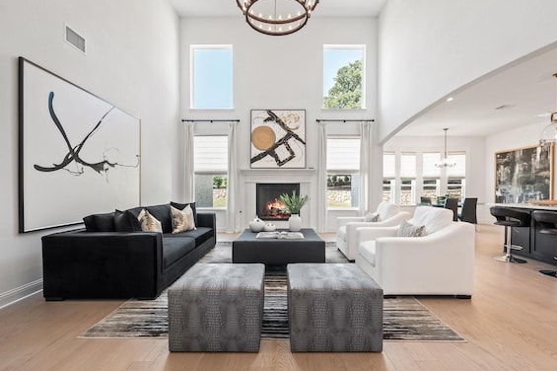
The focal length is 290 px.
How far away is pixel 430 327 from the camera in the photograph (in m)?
2.33

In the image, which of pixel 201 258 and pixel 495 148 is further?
pixel 495 148

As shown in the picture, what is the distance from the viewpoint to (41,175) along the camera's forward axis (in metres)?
2.94

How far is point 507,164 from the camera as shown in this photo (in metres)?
7.89

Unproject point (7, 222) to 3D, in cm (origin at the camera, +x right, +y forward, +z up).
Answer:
(-248, 263, -33)

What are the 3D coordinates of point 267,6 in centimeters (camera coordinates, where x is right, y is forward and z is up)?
(-25, 634, 402)

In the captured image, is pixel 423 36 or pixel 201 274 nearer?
pixel 201 274

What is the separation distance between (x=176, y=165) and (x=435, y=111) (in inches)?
223

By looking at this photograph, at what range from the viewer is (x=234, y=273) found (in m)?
2.25

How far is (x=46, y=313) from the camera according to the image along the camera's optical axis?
2.55 m

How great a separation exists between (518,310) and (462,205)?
4.80m

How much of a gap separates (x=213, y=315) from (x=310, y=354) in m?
0.69

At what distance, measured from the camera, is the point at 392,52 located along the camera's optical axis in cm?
599

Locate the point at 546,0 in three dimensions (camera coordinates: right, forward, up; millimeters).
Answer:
(2324, 2472, 1606)

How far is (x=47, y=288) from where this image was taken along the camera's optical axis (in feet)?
9.12

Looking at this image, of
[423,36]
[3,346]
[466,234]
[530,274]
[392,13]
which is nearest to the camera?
[3,346]

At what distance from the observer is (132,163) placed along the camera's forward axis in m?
4.66

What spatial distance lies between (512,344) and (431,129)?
21.4 ft

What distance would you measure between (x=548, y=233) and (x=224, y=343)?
13.8 ft

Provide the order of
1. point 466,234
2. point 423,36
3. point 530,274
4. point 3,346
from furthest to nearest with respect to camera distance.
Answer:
point 423,36 → point 530,274 → point 466,234 → point 3,346

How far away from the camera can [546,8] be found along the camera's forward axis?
248 centimetres

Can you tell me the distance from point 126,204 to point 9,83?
7.31ft
